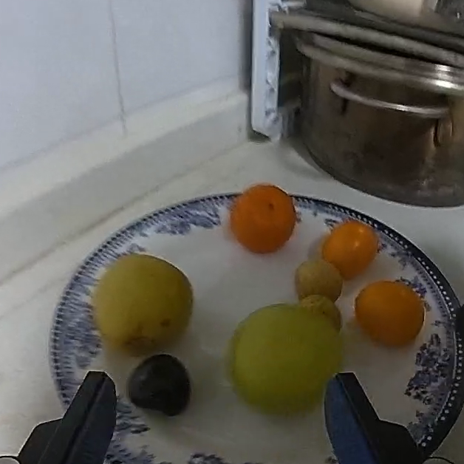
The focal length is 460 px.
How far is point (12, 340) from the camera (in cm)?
22.8
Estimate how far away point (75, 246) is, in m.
0.289
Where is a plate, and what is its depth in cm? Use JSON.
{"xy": [231, 459], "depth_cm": 17.0}
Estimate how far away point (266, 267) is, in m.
0.265
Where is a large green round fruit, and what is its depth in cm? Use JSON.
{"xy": [284, 352], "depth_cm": 17.0}
